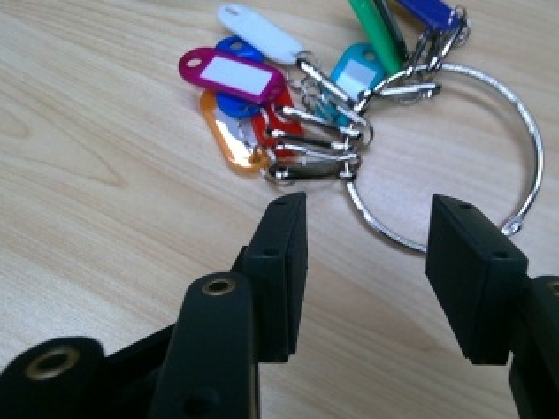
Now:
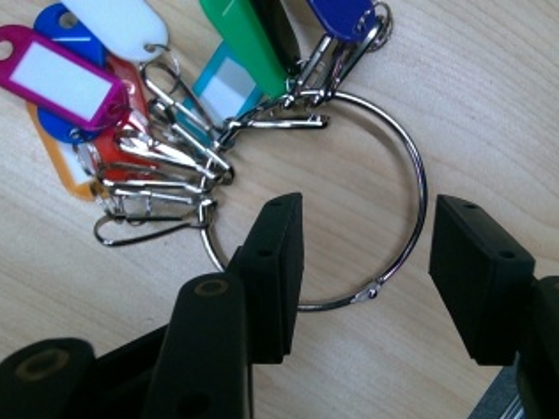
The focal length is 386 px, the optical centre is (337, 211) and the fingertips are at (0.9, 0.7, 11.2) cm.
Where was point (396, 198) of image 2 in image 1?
[508, 149]
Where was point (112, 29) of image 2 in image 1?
[268, 44]
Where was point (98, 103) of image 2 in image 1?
[263, 86]
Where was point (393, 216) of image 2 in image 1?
[510, 164]
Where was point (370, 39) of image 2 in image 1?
[455, 35]
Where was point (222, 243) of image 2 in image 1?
[364, 197]
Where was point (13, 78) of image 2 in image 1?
[202, 76]
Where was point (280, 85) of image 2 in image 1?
[397, 66]
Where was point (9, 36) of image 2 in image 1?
[199, 53]
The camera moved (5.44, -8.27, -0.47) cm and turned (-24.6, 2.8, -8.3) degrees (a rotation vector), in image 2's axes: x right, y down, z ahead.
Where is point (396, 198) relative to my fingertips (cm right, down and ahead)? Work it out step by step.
Match in image 1: (508, 149)
Lens distortion: small
With the camera's turn undone = (508, 149) rotated by (24.6, -2.8, 8.3) degrees = (533, -11)
Disparity in y = -11 - 198 = -209 px
Pixels from centre = -11 - 211 = -222 px
Depth = (focal length * move down - pixels from centre * move ahead) / disparity = (386 * (-8.27) - (-222) * (-0.47)) / (-209) = (-3192.22 - 104.34) / (-209) = -3296.56 / (-209) = 15.8 cm
Right of the camera = (x - centre x) * depth / focal length = (396 - 337) * 15.8 / 386 = 2.4 cm
Down from the camera = (y - centre y) * depth / focal length = (198 - 211) * 15.8 / 386 = -0.5 cm
Offset = (right, down, depth) - fingertips = (2.4, -0.5, 15.8) - (0.9, 0.7, 11.2) = (1.5, -1.2, 4.6) cm
Between the fingers? no
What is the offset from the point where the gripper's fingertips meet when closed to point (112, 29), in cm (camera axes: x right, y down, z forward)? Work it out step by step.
Match in image 1: (268, 44)
Lens distortion: small
With the camera's turn undone = (268, 44) rotated by (24.6, -2.8, 8.3) degrees = (268, -236)
Disparity in y = -236 - 29 = -265 px
Pixels from centre = -236 - 211 = -447 px
Depth = (focal length * move down - pixels from centre * move ahead) / disparity = (386 * (-8.27) - (-447) * (-0.47)) / (-265) = (-3192.22 - 210.09) / (-265) = -3402.31 / (-265) = 12.8 cm
Right of the camera = (x - centre x) * depth / focal length = (112 - 337) * 12.8 / 386 = -7.5 cm
Down from the camera = (y - centre y) * depth / focal length = (29 - 211) * 12.8 / 386 = -6.0 cm
Offset = (right, down, depth) - fingertips = (-7.5, -6.0, 12.8) - (0.9, 0.7, 11.2) = (-8.4, -6.7, 1.6) cm
Between the fingers? no
